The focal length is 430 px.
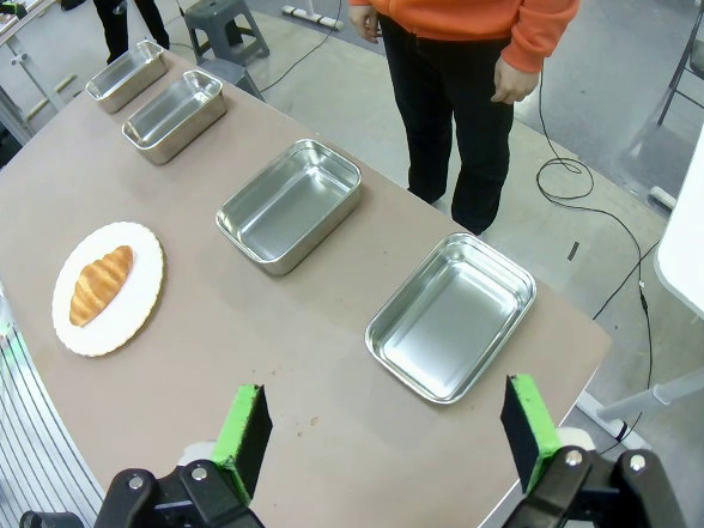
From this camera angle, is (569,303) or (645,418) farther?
(645,418)

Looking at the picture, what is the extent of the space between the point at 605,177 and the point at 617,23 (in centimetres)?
143.1

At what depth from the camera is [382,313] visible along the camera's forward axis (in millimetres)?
480

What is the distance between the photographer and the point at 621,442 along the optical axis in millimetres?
1095

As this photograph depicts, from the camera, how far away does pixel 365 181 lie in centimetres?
62.2

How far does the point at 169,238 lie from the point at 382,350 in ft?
1.207

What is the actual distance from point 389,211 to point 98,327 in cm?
45.7

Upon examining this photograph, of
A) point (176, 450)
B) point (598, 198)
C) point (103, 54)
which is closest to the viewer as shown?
point (176, 450)

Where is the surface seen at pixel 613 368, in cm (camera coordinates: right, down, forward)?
(87.3, 34.6, 123.6)

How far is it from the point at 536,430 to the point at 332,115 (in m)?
1.990

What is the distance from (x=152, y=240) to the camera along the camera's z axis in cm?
61.2

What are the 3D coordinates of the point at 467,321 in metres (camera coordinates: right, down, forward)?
(0.140, 0.069, 0.508)

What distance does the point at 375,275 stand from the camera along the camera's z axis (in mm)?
551

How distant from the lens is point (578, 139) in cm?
169.7

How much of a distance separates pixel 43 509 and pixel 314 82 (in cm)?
209.6

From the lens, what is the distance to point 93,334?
553 millimetres

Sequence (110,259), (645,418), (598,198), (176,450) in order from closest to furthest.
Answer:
1. (176,450)
2. (110,259)
3. (645,418)
4. (598,198)

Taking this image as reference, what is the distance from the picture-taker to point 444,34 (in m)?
0.728

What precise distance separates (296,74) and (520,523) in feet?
7.725

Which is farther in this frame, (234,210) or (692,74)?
(692,74)

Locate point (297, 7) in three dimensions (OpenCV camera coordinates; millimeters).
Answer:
(-363, -1670, 2473)

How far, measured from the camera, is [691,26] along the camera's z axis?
6.809 ft
